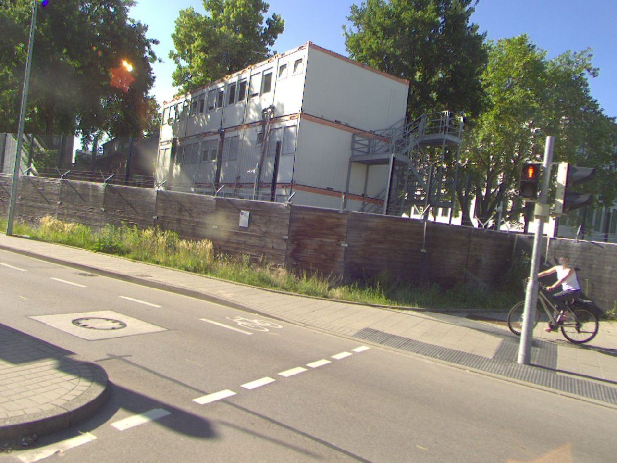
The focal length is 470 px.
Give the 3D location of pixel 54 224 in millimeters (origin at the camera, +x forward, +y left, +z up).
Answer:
(16706, 9298, 236)

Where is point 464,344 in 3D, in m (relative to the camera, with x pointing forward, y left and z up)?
(8.46, -2.70, -1.90)

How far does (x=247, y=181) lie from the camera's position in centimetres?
2237

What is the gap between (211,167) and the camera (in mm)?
25796

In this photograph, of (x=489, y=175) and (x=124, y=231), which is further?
(x=489, y=175)

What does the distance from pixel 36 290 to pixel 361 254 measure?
7629 millimetres

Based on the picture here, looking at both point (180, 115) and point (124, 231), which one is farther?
point (180, 115)

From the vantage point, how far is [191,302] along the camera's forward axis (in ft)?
28.8

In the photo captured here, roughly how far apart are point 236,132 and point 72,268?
1391 centimetres

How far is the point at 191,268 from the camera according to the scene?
12775 mm

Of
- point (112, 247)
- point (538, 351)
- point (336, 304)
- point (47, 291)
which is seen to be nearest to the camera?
point (47, 291)

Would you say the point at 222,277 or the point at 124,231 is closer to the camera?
the point at 222,277

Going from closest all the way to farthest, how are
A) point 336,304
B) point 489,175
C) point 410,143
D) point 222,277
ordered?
point 336,304, point 222,277, point 410,143, point 489,175

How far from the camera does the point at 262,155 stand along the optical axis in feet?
69.6

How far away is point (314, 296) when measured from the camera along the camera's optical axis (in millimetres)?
10908

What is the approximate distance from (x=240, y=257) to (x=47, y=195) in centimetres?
925

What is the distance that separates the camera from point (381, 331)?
8.59 meters

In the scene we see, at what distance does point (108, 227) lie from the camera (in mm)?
15449

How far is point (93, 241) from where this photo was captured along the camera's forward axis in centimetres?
1463

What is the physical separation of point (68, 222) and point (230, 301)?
10402mm

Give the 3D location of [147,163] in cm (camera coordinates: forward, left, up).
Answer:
(5123, 1785, 725)

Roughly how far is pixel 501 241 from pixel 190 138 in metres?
19.4

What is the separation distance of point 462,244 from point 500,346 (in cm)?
592
